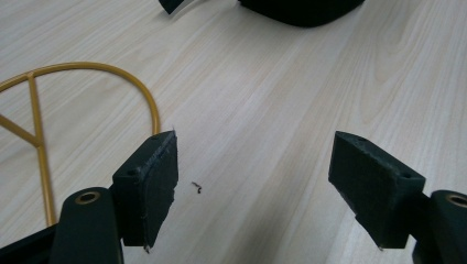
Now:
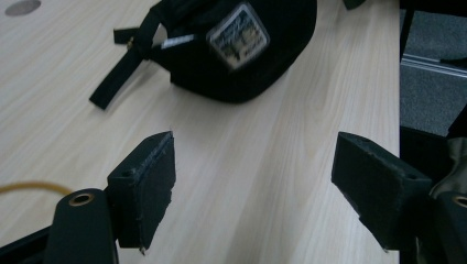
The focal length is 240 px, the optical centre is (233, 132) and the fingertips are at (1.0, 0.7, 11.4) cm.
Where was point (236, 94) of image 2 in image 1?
[311, 15]
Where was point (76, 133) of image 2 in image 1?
[140, 32]
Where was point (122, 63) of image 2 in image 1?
out of view
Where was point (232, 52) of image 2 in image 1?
out of view
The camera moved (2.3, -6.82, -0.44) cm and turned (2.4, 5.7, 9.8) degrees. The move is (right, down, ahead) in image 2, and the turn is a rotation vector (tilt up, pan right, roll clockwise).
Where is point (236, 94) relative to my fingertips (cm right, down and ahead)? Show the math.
Same point in image 1: (311, 15)
Lens distortion: small
Corrected for the turn = (311, 15) rotated by (-2.4, -5.7, -9.8) degrees = (265, 21)
Disparity in y = 21 - 94 = -73 px
Pixels from centre = 21 - 132 = -111 px
Depth = (focal length * move down - pixels from centre * move ahead) / disparity = (240 * (-6.82) - (-111) * (-0.44)) / (-73) = (-1636.8 - 48.84) / (-73) = -1685.64 / (-73) = 23.1 cm
Right of the camera = (x - centre x) * depth / focal length = (236 - 233) * 23.1 / 240 = 0.3 cm
Down from the camera = (y - centre y) * depth / focal length = (94 - 132) * 23.1 / 240 = -3.7 cm
Offset = (right, down, depth) - fingertips = (0.3, -3.7, 23.1) - (1.0, 0.7, 11.4) = (-0.7, -4.4, 11.7) cm
Between the fingers? no
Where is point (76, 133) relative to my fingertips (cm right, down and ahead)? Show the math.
Same point in image 1: (140, 32)
Lens distortion: small
Corrected for the turn = (140, 32) rotated by (-2.4, -5.7, -9.8) degrees = (97, 59)
Disparity in y = 59 - 133 = -74 px
Pixels from centre = 59 - 132 = -73 px
Depth = (focal length * move down - pixels from centre * move ahead) / disparity = (240 * (-6.82) - (-73) * (-0.44)) / (-74) = (-1636.8 - 32.12) / (-74) = -1668.92 / (-74) = 22.6 cm
Right of the camera ≈ -15.0 cm
Down from the camera ≈ 0.1 cm
Offset = (right, down, depth) - fingertips = (-15.0, 0.1, 22.6) - (1.0, 0.7, 11.4) = (-16.0, -0.6, 11.2) cm
Between the fingers? no
